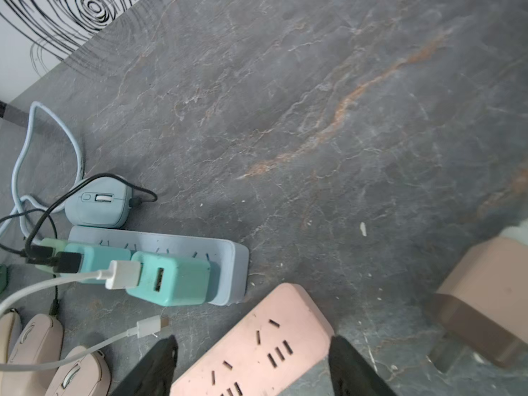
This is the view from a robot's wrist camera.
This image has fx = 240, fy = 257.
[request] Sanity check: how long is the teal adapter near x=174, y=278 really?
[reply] 4 centimeters
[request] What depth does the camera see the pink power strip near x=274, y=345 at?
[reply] 15 centimeters
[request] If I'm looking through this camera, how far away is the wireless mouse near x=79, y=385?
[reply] 22 centimeters
